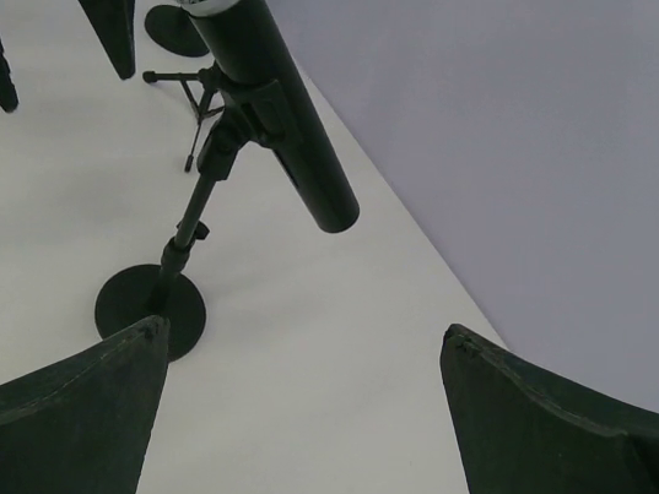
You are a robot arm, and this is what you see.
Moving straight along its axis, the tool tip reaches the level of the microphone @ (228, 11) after 14.0 cm.
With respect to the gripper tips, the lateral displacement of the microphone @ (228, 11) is 3.4 cm left.
